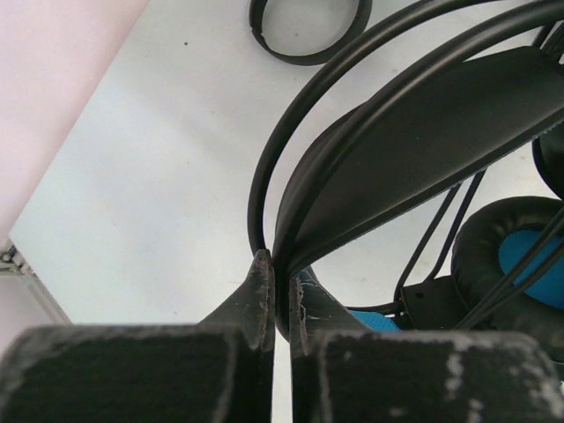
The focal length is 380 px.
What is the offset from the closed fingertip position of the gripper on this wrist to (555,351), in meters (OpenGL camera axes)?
(0.133, -0.051, -0.031)

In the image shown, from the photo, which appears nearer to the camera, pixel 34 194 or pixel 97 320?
pixel 97 320

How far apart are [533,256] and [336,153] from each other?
0.136m

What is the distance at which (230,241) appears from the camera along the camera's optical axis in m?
0.483

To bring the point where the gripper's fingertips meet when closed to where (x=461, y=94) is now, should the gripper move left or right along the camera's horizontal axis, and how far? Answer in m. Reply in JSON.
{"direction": "right", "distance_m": 0.056}

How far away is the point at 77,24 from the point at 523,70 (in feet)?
1.908

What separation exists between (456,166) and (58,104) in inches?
24.50

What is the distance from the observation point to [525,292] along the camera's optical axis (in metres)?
0.198

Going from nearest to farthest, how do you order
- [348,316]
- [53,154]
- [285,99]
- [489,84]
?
[348,316], [489,84], [285,99], [53,154]

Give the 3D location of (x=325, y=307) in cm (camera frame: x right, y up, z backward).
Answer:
(1.0, -2.3, -8.9)

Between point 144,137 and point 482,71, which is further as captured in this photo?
point 144,137

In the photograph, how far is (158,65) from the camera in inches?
21.69

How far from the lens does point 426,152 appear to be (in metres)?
0.117

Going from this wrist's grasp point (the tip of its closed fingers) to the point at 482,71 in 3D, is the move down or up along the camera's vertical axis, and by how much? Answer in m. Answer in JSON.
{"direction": "up", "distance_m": 0.063}

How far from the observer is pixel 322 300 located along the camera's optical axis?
0.093m

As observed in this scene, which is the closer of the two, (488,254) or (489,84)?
(489,84)

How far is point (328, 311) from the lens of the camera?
86mm

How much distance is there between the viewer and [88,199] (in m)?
0.583

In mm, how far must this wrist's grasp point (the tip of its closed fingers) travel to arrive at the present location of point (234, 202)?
342

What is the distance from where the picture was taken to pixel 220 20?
1.693 ft

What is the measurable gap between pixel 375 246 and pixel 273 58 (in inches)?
10.50

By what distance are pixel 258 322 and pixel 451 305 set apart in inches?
6.74

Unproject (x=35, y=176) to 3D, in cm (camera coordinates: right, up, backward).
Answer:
(-40.3, 5.7, -62.4)

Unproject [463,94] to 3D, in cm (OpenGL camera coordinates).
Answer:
(5.8, 3.7, -11.9)

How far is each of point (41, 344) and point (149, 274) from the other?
52.4cm

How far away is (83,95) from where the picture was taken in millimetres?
596

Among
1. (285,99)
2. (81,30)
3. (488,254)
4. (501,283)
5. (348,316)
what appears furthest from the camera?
(81,30)
